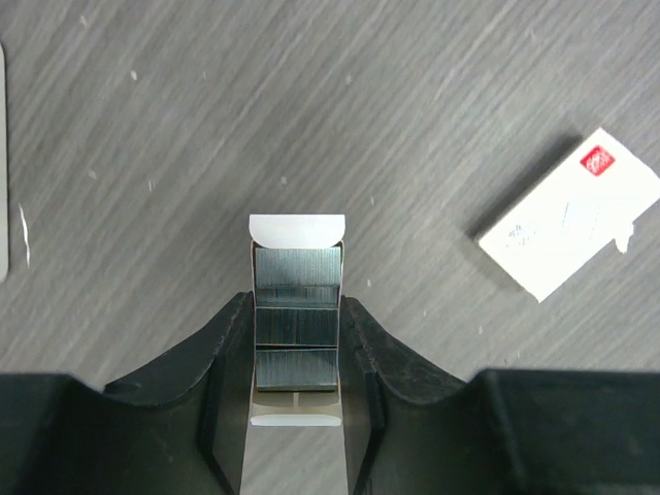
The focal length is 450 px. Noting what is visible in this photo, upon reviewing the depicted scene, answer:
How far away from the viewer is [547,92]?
16.4 cm

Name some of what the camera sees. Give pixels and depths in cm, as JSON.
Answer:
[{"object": "table", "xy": [381, 113], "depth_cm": 16.7}]

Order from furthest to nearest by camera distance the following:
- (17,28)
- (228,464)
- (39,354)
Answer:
(39,354) → (17,28) → (228,464)

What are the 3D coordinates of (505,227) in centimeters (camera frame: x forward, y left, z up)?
(15.9, -6.1, 0.7)

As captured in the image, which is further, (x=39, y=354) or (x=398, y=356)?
(x=39, y=354)

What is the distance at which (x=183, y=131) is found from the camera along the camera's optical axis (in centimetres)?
17.0

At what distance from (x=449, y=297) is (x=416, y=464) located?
132mm

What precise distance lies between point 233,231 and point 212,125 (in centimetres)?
4.2

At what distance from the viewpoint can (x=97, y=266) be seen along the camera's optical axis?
0.599ft

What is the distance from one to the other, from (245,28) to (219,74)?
1.9 cm

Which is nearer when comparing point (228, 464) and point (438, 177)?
point (228, 464)

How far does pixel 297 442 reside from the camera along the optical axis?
197mm

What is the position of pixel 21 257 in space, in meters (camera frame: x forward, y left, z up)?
(0.183, 0.133, -0.004)

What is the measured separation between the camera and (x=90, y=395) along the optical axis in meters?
0.037

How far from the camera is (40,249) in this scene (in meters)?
0.182

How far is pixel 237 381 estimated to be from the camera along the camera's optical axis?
0.097m

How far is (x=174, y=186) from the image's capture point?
0.573ft
